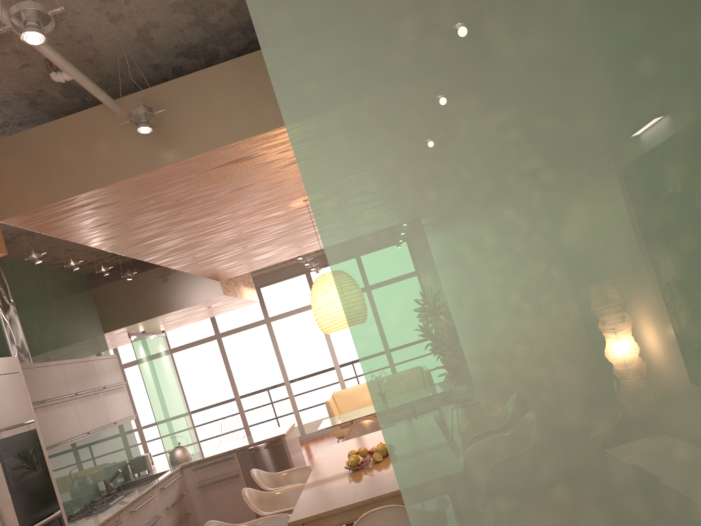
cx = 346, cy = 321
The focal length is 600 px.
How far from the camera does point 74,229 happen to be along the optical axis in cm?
357

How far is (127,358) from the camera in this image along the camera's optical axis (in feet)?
39.0

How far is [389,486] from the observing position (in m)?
3.46

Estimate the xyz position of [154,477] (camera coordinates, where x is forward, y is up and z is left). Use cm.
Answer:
(654, -169, 208)

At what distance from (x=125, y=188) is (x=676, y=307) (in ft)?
8.59

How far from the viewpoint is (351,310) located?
1.91 meters

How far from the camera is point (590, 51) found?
1.88 m

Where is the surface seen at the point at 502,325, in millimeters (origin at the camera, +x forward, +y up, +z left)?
(1888, -12, -488)

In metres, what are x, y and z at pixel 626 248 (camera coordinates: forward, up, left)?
(1.87, 0.22, -0.87)

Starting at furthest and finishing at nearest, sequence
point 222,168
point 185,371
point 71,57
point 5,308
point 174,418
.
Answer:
1. point 185,371
2. point 174,418
3. point 5,308
4. point 222,168
5. point 71,57

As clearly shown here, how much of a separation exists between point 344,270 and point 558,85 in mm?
882

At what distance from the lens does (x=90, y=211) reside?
3.36m

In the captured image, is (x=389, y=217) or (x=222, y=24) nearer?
(x=389, y=217)

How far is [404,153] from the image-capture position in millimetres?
1907

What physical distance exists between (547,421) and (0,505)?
331 cm

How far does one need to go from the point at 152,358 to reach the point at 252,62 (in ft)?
21.2

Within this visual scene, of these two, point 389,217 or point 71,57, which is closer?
point 389,217

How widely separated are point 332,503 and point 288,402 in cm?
831

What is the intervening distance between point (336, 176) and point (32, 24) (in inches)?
43.0

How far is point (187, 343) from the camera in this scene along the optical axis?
11.8 metres

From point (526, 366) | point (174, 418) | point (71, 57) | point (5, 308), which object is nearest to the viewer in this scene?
point (526, 366)

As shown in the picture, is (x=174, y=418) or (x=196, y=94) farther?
(x=174, y=418)

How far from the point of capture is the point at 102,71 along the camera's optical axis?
3135mm
